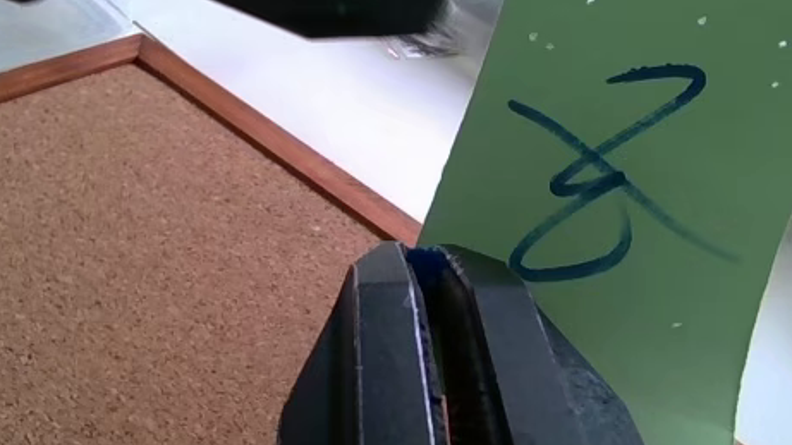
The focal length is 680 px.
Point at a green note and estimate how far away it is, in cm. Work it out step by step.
Position in the image: (679, 59)
Opposite edges: (468, 113), (784, 225)
Size in the image = √((784 − 468)² + (225 − 113)²) = 335 px
Real size ≈ 5.2 cm
Depth = focal length × real size / size in the image = 680 × 5.2 / 335 = 10.6 cm
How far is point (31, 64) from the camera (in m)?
0.31
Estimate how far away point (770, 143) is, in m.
0.10
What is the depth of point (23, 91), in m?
0.30
